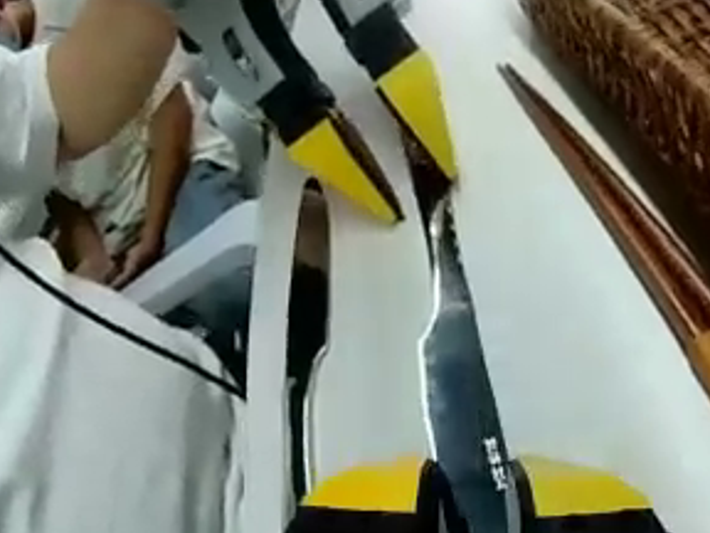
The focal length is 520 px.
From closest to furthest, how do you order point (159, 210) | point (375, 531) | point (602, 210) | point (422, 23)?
1. point (375, 531)
2. point (602, 210)
3. point (422, 23)
4. point (159, 210)

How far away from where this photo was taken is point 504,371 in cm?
13.9

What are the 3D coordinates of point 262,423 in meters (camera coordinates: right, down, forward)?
(-0.034, 0.054, 0.175)

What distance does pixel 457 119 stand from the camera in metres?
0.223

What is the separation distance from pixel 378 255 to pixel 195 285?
334 mm

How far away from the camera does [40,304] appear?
0.257 m

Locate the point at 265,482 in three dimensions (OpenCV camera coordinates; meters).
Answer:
(-0.032, 0.069, 0.159)

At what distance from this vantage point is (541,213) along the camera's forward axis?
16.5cm

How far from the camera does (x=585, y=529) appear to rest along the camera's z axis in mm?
75

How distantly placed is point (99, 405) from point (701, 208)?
0.289 meters

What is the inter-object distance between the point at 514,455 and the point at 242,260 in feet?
1.199

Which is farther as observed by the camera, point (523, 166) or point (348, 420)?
point (523, 166)

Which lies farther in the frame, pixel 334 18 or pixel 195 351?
pixel 195 351

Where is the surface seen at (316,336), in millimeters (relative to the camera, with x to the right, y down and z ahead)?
(-14, 25, 186)

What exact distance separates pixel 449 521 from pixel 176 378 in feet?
0.728

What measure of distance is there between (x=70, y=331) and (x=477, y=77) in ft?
0.842

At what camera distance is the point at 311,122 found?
0.626 feet

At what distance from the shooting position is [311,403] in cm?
16.9

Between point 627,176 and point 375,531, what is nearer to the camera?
point 375,531

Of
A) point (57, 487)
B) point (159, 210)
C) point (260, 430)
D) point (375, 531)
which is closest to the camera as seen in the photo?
point (375, 531)

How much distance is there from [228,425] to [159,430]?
0.166 feet

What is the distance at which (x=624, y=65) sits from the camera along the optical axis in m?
0.130

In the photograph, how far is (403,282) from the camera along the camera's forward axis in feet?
0.592
